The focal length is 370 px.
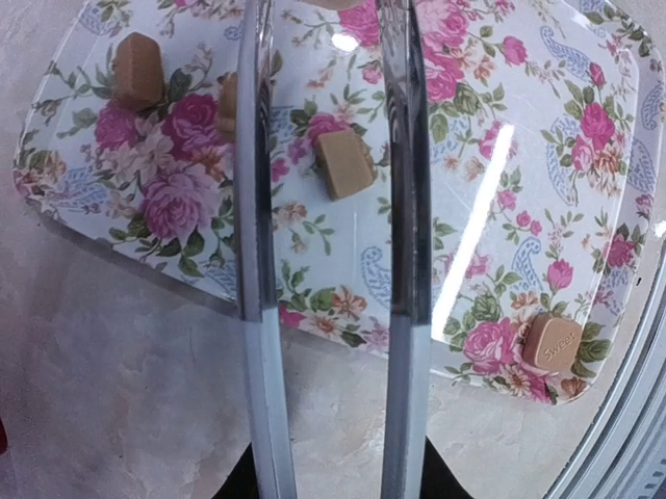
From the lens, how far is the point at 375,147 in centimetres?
14.1

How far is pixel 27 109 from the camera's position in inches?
5.42

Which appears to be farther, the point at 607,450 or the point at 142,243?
the point at 607,450

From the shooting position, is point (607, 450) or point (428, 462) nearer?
point (428, 462)

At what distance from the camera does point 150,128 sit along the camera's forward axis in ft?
0.45

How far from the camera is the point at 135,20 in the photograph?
13.5 cm

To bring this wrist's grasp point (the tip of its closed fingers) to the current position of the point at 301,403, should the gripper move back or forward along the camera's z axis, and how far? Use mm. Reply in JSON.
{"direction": "forward", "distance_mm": 55}

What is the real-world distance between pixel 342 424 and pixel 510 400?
0.08m

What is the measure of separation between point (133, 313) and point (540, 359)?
0.18m

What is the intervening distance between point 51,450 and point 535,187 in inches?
11.50

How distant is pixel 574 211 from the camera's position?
146mm

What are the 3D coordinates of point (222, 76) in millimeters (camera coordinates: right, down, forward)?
(-47, -73, 138)

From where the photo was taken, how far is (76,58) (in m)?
0.13

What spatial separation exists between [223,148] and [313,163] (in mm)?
37

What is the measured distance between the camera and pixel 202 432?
14.9 cm

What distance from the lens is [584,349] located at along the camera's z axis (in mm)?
146

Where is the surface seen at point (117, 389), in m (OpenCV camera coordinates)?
(-0.104, 0.067, 0.147)

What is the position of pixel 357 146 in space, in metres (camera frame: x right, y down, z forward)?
(0.008, -0.035, 0.122)

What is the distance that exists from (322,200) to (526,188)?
0.09m

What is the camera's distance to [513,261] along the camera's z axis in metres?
0.15

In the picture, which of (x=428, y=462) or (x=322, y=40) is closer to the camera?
(x=428, y=462)

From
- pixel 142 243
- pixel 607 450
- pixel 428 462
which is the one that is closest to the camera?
pixel 428 462

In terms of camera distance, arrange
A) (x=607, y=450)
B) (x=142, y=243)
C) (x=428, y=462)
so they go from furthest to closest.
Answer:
(x=607, y=450) > (x=142, y=243) > (x=428, y=462)

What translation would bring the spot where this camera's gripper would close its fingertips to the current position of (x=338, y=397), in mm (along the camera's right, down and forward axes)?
(1, 13, 56)

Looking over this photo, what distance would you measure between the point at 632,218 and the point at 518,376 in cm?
9.8

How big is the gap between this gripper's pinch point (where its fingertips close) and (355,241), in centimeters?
7.3

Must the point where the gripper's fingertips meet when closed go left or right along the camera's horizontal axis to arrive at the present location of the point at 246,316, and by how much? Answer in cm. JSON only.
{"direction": "left", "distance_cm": 1.7}
